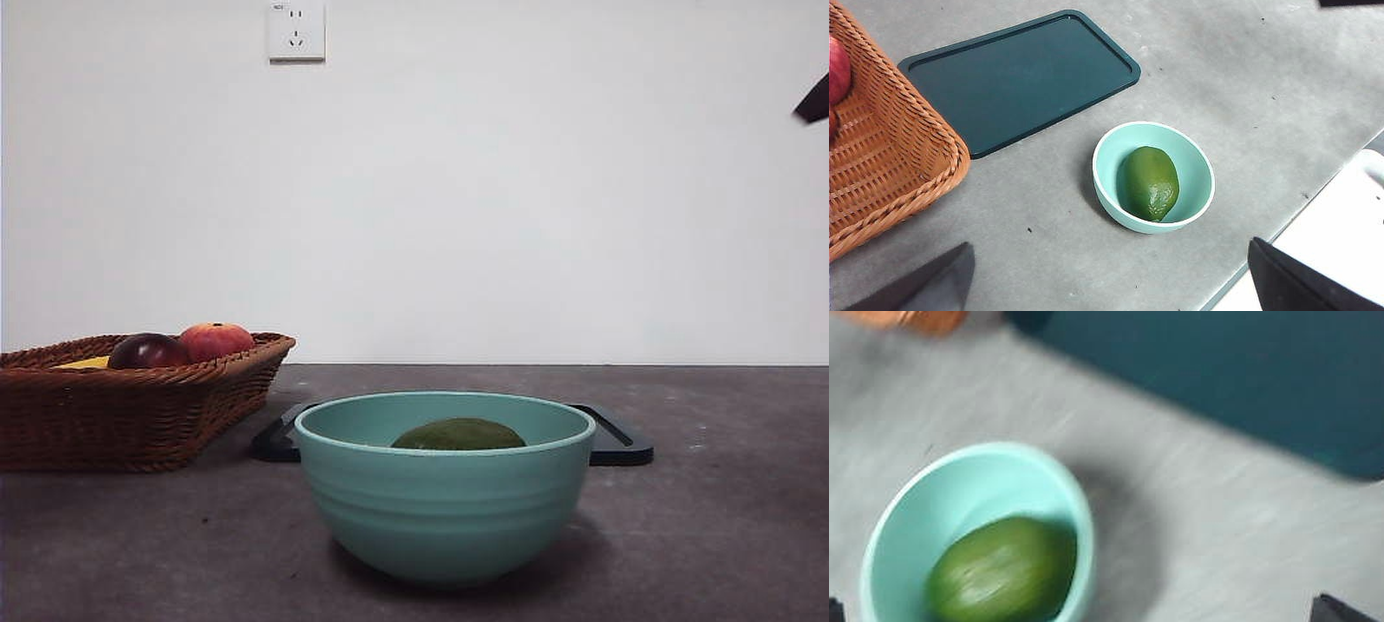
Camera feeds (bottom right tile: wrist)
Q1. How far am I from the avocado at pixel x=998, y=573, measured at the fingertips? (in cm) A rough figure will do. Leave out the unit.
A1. 18

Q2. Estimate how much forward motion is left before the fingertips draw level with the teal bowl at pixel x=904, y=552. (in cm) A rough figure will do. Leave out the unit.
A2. 19

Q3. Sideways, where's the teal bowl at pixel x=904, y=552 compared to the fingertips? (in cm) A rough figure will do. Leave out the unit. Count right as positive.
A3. -9

